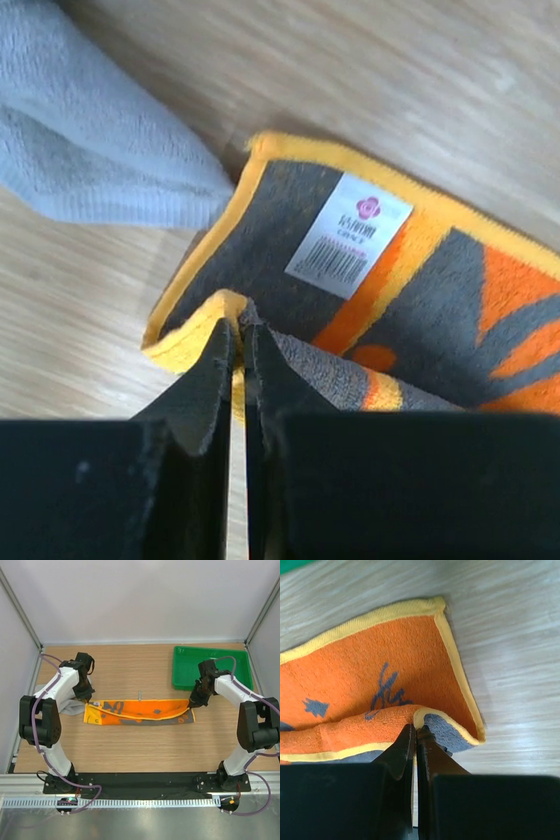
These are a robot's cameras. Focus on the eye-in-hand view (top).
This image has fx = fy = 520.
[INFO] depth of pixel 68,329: 23.7 cm
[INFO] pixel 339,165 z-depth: 18.7 cm
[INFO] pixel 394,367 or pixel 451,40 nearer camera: Pixel 451,40
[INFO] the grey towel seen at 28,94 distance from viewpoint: 14.5 cm
